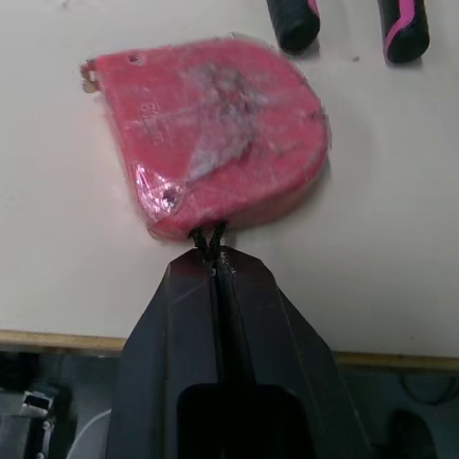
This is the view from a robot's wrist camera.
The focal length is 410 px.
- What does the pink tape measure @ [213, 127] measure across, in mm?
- 56mm
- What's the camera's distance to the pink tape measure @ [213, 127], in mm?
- 103mm
